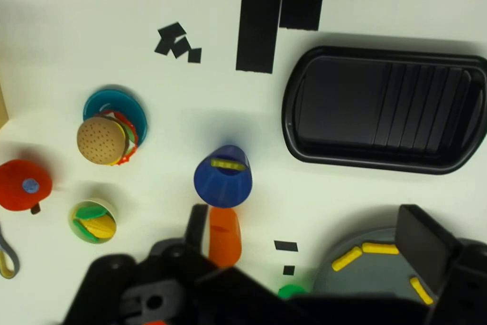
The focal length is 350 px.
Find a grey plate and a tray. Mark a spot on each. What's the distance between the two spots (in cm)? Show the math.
Grey plate: pixel (362, 278), depth: about 57.3 cm
Tray: pixel (342, 105), depth: about 47.5 cm
Offset in the image plane: about 27.4 cm
Depth offset = 57.3 - 47.5 = 9.8 cm
Straight-line distance = sqrt(offset in the image plane^2 + depth offset^2) = sqrt(27.4^2 + 9.8^2) = 29.1 cm
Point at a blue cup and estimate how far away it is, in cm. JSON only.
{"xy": [222, 187], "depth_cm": 50.9}
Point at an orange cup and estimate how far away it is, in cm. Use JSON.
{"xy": [226, 239], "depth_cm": 52.3}
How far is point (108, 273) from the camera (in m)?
0.103
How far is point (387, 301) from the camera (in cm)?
9.5
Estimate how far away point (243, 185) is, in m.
0.489
